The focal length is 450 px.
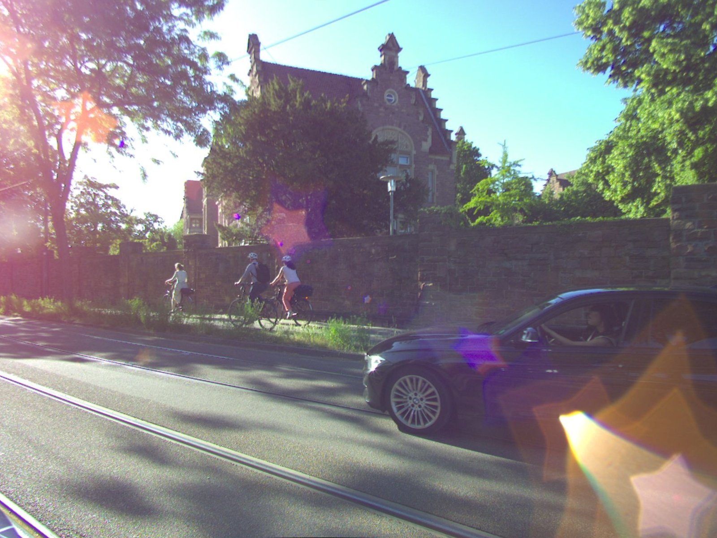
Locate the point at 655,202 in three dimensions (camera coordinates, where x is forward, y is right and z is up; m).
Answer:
(16.55, 10.37, 2.25)

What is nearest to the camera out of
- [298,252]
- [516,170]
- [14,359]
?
[14,359]

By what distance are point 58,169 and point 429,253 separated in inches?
487

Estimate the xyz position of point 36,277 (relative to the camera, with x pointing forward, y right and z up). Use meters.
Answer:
(24.07, -18.29, -0.47)

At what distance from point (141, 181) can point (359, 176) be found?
9924 millimetres

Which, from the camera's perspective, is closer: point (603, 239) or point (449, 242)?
point (603, 239)

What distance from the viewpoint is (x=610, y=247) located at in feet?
28.6

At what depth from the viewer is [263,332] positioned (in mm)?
10148

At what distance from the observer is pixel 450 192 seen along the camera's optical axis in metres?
38.7

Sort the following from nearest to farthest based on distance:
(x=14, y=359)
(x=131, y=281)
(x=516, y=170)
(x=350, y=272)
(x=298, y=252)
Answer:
(x=14, y=359) < (x=350, y=272) < (x=298, y=252) < (x=131, y=281) < (x=516, y=170)

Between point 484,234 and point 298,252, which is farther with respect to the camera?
point 298,252

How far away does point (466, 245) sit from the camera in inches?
403

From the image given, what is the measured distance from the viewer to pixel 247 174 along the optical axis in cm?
1855

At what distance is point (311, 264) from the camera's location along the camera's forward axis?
12794 mm

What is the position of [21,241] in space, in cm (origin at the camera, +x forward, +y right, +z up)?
(5548, -4431, 346)

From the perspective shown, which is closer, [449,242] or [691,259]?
[691,259]

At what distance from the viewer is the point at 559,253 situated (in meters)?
9.22

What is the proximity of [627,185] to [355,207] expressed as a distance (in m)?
9.41

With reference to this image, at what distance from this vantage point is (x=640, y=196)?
1526cm

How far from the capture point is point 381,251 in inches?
451

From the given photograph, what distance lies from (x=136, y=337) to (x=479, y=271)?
854cm

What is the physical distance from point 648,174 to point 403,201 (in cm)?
845

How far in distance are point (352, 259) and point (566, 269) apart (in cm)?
513
